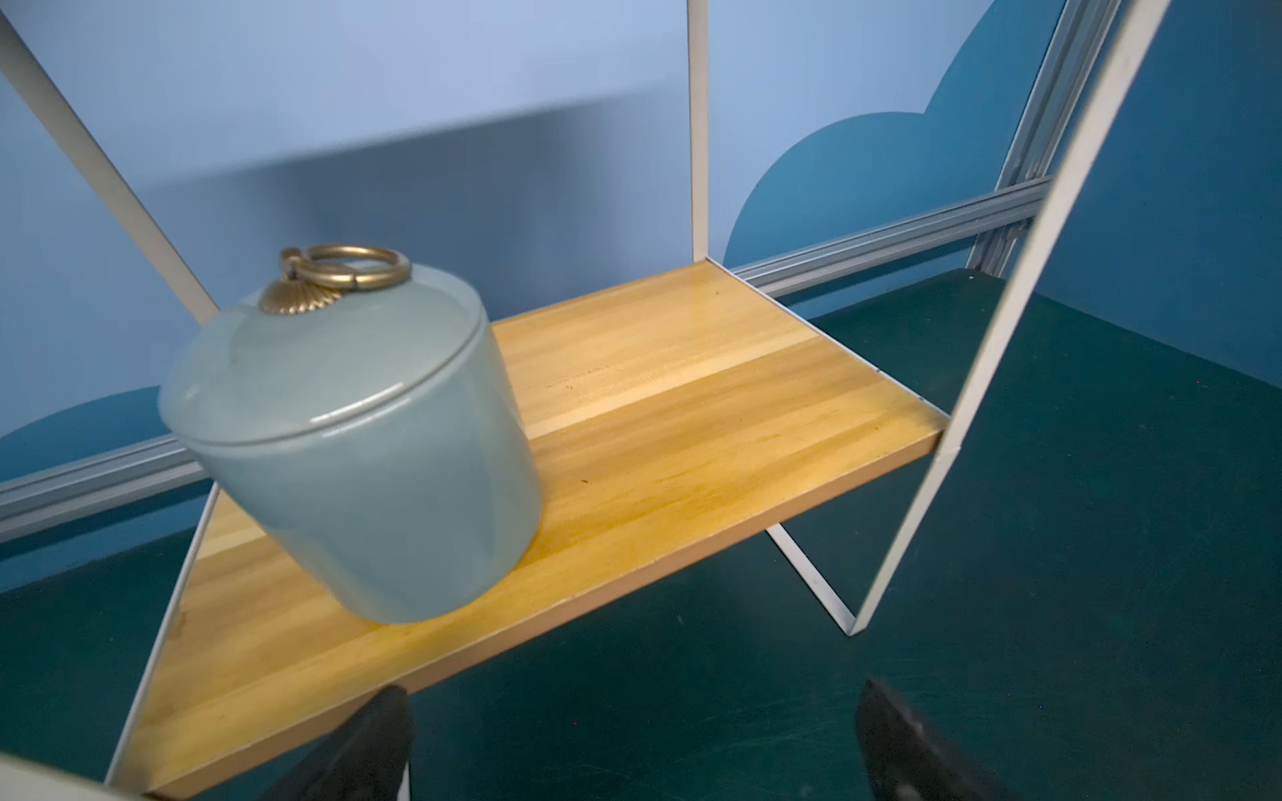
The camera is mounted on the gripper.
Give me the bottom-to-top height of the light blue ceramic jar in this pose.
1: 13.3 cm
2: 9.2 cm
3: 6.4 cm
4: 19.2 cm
2
